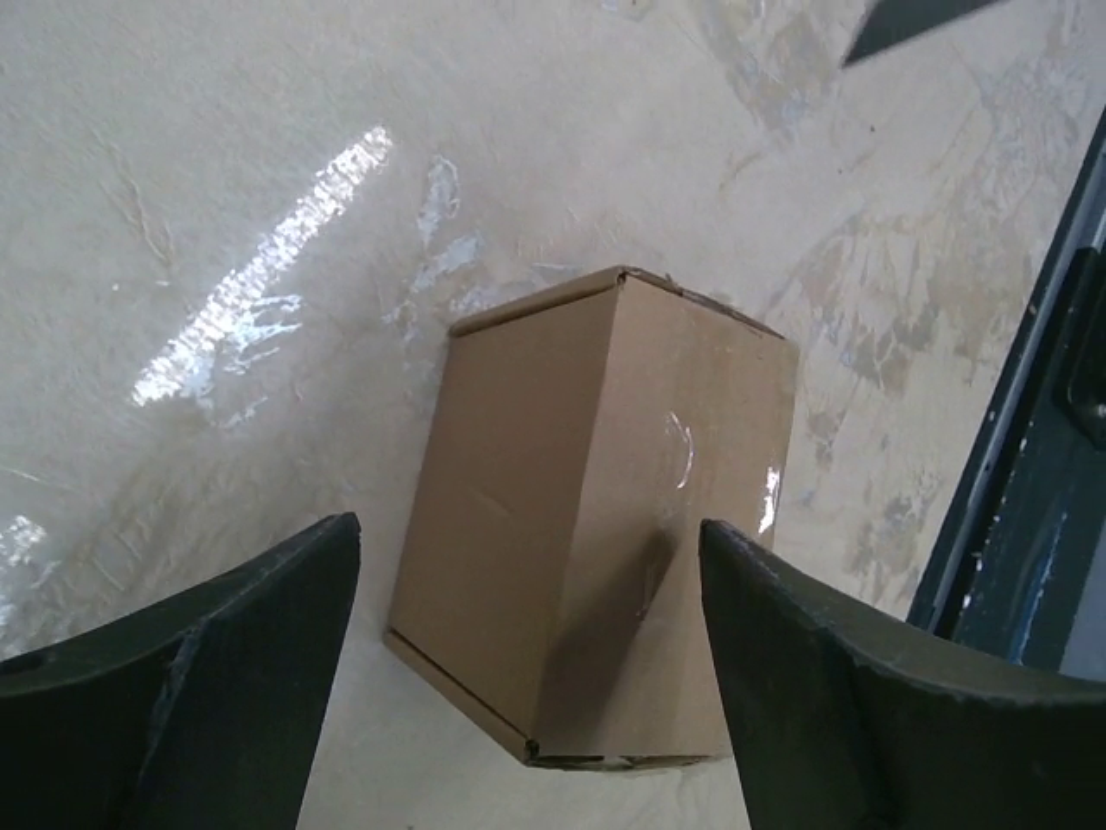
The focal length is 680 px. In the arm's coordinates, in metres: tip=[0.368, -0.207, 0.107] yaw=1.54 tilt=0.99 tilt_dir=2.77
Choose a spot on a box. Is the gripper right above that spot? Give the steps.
Box: at (616, 407)
Where the gripper would land: (448, 514)
Offset right in the image ≈ 0.018 m
Offset up in the image ≈ 0.028 m
Image right, in the arm's axes = (cos(yaw), sin(yaw)) = (cos(1.54), sin(1.54)) = (0.031, 1.000)
Image up, in the arm's axes = (-sin(yaw), cos(yaw)) = (-1.000, 0.031)
Move = offset right · image right + offset up · image up = 0.018 · (0.031, 1.000) + 0.028 · (-1.000, 0.031) = (-0.027, 0.019) m
Goal = tip + move = (0.368, -0.207) + (-0.027, 0.019) = (0.341, -0.188) m
Distance to move = √((-0.027)² + 0.019²) = 0.033 m
Lined up (within 0.02 m)? 0.033 ≥ 0.02, so no
